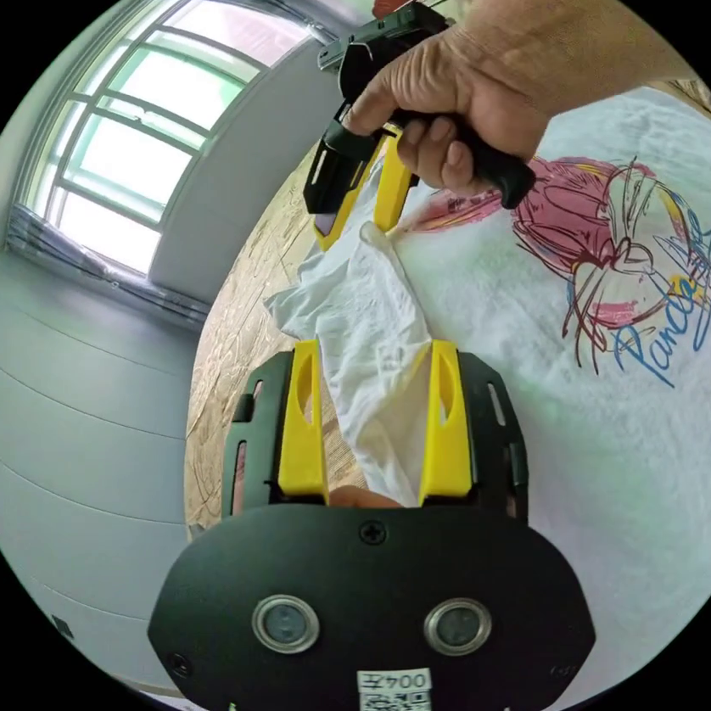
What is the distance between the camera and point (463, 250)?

~201 mm

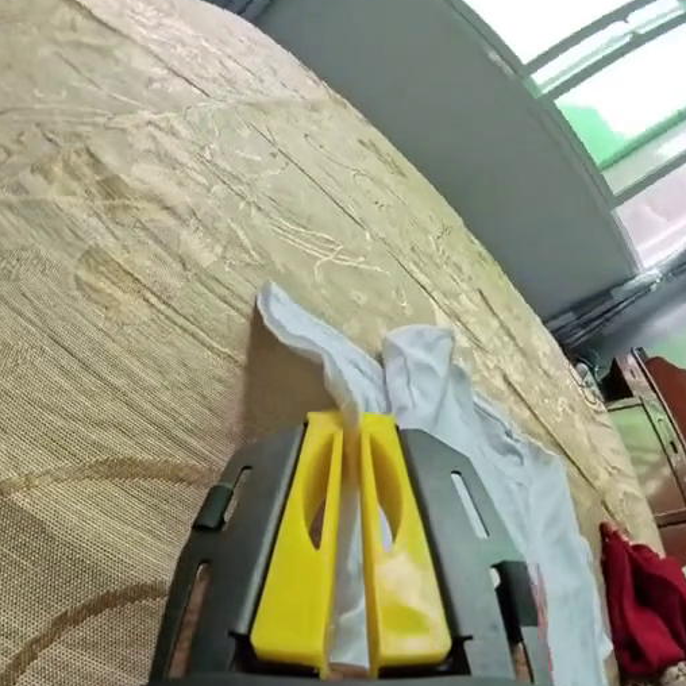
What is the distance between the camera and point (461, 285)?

~809 mm

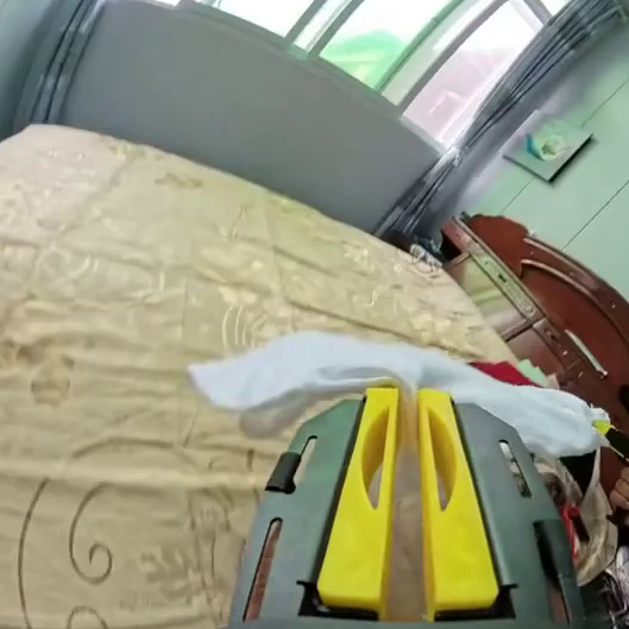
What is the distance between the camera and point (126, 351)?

~571 mm

